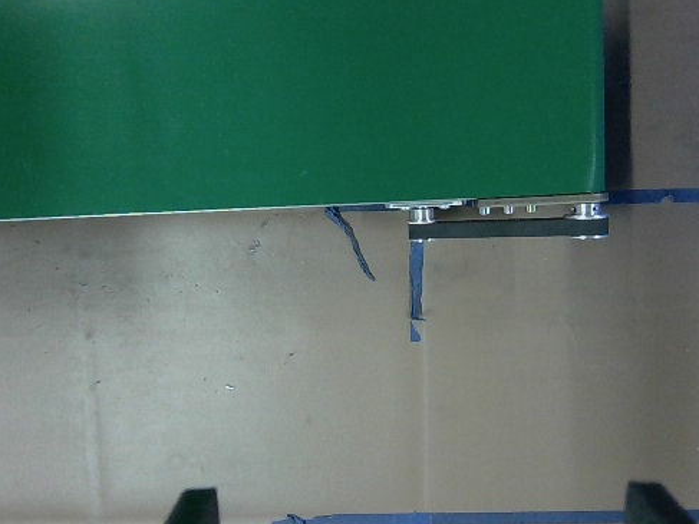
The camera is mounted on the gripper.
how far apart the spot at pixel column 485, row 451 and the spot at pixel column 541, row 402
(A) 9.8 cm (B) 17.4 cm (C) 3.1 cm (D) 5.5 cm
D
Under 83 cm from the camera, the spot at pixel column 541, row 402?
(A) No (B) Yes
B
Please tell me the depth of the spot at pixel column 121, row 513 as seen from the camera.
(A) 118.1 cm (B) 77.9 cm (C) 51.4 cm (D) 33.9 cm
C
